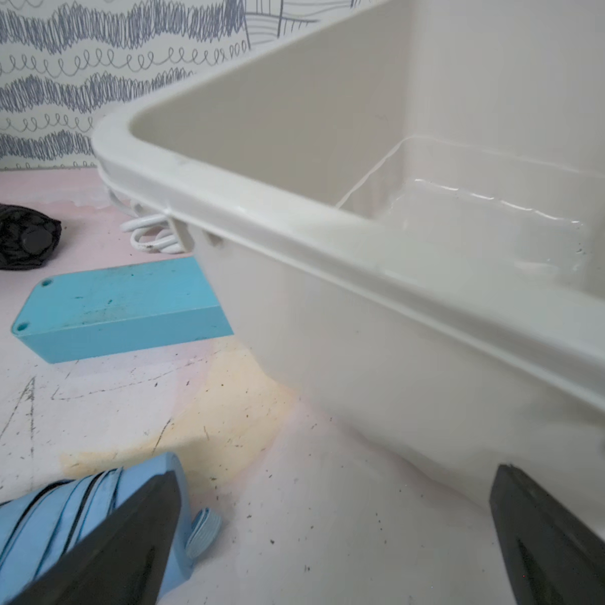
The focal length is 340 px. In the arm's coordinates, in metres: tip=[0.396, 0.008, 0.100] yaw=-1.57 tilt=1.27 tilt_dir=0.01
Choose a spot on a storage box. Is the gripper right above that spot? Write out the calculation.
Storage box: at (376, 251)
Spot straight below the gripper: (338, 557)
Error right in the picture ≈ 0.009 m
Error up in the picture ≈ 0.019 m
Picture right, in the arm's axes = (cos(yaw), sin(yaw)) = (cos(-1.57), sin(-1.57)) = (0.001, -1.000)
Picture up, in the arm's axes = (-sin(yaw), cos(yaw)) = (1.000, 0.001)
Move = error right × picture right + error up × picture up = 0.009 × (0.001, -1.000) + 0.019 × (1.000, 0.001) = (0.019, -0.009) m
Goal = tip + move = (0.396, 0.008) + (0.019, -0.009) = (0.415, -0.001) m
Length of the move = √(0.019² + (-0.009)²) = 0.021 m
Lined up (within 0.02 m)? 0.021 ≥ 0.02, so no
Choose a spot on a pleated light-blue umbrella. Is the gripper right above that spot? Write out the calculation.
Pleated light-blue umbrella: at (9, 535)
Spot straight below the gripper: (338, 557)
Error right in the picture ≈ -0.128 m
Error up in the picture ≈ 0.000 m
Picture right, in the arm's axes = (cos(yaw), sin(yaw)) = (cos(-1.57), sin(-1.57)) = (0.001, -1.000)
Picture up, in the arm's axes = (-sin(yaw), cos(yaw)) = (1.000, 0.001)
Move = error right × picture right + error up × picture up = -0.128 × (0.001, -1.000) + 0.000 × (1.000, 0.001) = (0.000, 0.128) m
Goal = tip + move = (0.396, 0.008) + (0.000, 0.128) = (0.396, 0.136) m
Length of the move = √(0.000² + 0.128²) = 0.128 m
Lined up (within 0.02 m)? 0.128 ≥ 0.02, so no
